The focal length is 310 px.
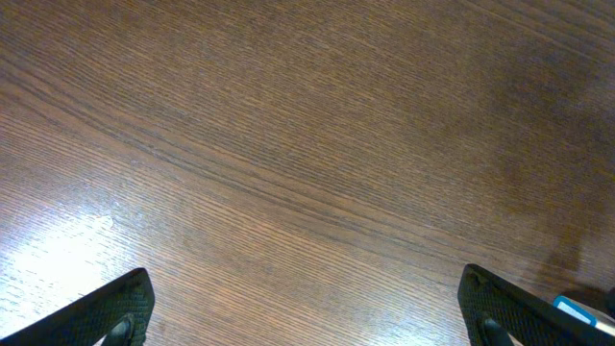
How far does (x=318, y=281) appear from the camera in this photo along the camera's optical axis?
21.4 centimetres

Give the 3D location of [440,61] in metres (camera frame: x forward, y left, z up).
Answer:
(0.198, -0.083, 0.072)

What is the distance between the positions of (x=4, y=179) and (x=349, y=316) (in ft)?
0.849

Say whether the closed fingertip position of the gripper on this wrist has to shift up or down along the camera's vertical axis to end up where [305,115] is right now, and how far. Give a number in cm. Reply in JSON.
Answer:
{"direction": "up", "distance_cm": 7.1}

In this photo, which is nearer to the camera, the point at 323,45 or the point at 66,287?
the point at 323,45

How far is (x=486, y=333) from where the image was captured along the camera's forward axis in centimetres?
8.2

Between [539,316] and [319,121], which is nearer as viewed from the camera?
[539,316]

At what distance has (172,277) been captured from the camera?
0.715 feet

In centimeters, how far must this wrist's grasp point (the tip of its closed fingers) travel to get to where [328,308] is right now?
13.6

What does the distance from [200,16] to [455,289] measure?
0.815 feet

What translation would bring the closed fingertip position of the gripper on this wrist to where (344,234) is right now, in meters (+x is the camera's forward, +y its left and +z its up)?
(0.115, -0.024, -0.008)

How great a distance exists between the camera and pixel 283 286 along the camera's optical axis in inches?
8.49

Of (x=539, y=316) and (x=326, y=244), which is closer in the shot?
(x=539, y=316)

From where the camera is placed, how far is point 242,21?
200mm

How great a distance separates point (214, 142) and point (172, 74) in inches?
2.06

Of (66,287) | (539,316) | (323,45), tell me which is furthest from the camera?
(66,287)

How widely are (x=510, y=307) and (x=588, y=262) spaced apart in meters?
0.195

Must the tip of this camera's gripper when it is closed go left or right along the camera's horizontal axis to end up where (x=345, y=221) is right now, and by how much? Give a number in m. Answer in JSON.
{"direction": "right", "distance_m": 0.025}

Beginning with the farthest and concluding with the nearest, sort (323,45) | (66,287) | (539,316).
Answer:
(66,287)
(323,45)
(539,316)

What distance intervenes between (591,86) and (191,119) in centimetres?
25.8

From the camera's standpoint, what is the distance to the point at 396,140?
8.00 inches

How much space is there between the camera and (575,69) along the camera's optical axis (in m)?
0.195

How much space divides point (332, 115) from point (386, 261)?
0.104 metres

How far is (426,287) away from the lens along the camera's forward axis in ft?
0.695

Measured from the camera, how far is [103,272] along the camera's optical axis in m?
0.219

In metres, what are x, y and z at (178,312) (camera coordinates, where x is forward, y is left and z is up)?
(0.220, 0.094, -0.099)

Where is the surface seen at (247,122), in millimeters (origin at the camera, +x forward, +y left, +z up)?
(206, 41, 34)
